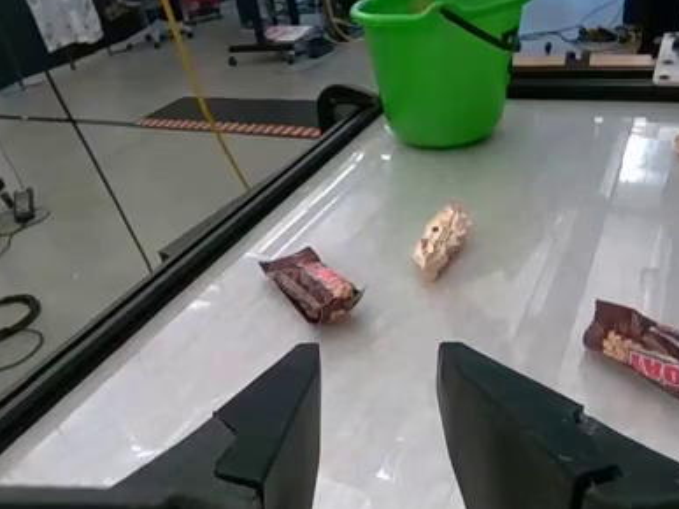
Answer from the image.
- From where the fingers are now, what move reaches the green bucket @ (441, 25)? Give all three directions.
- 3.3 inches to the right, 3.7 inches up, 16.5 inches forward
